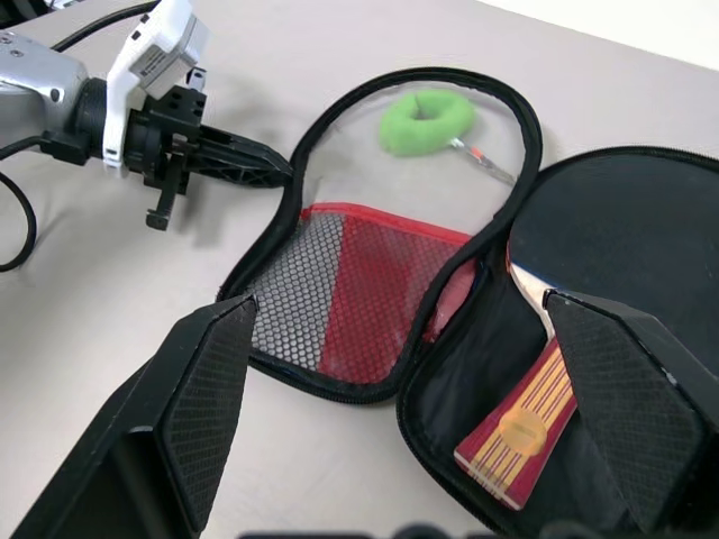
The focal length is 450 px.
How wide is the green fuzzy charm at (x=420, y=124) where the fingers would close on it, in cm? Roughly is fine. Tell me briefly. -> 8 centimetres
